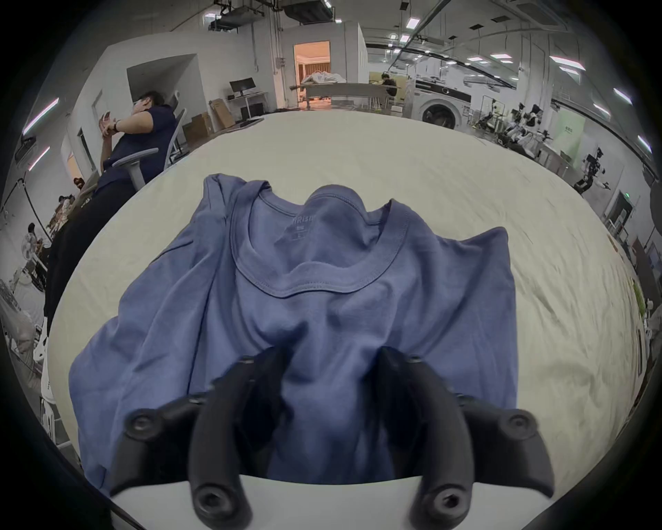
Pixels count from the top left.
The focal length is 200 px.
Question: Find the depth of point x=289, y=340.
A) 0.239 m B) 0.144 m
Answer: B

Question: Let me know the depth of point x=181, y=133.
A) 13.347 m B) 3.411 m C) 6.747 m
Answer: B

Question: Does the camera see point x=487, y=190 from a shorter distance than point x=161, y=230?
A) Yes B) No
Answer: B

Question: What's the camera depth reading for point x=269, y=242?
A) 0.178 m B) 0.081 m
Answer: A

